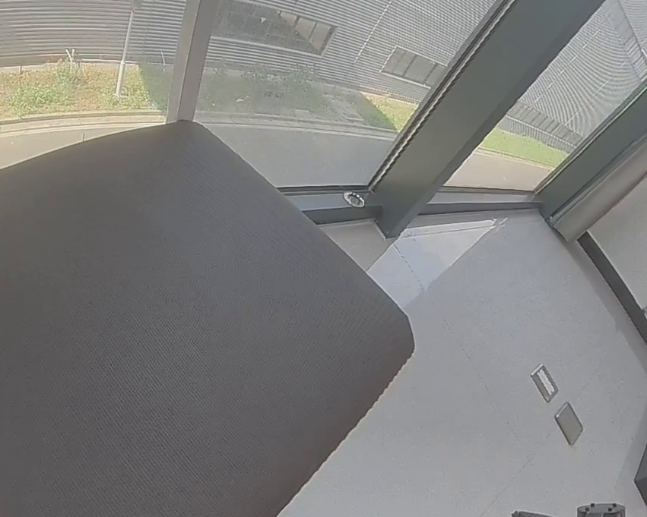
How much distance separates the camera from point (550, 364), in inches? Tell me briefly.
Looking through the camera, point (550, 364) is about 51 inches away.
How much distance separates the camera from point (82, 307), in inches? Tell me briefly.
Looking through the camera, point (82, 307) is about 10 inches away.
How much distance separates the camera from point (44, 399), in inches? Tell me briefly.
Looking through the camera, point (44, 399) is about 8 inches away.
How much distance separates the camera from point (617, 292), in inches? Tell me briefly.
Looking through the camera, point (617, 292) is about 84 inches away.
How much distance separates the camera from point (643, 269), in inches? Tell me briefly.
Looking through the camera, point (643, 269) is about 79 inches away.
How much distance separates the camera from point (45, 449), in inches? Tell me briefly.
Looking through the camera, point (45, 449) is about 7 inches away.
